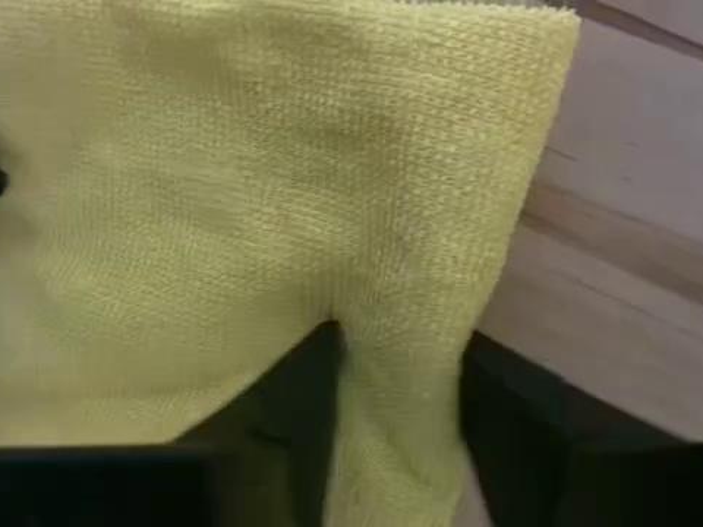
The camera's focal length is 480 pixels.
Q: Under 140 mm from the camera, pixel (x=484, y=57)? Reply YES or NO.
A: YES
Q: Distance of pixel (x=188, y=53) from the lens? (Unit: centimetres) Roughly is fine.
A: 10 cm from the camera.
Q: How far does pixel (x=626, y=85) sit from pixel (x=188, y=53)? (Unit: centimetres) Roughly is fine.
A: I'd say 9 cm.
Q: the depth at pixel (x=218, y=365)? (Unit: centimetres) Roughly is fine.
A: Maybe 12 cm.
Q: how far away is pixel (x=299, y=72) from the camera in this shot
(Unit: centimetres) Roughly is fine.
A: Somewhere near 9 cm.
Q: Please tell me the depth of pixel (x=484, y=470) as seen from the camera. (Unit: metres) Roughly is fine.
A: Roughly 0.09 m from the viewpoint.
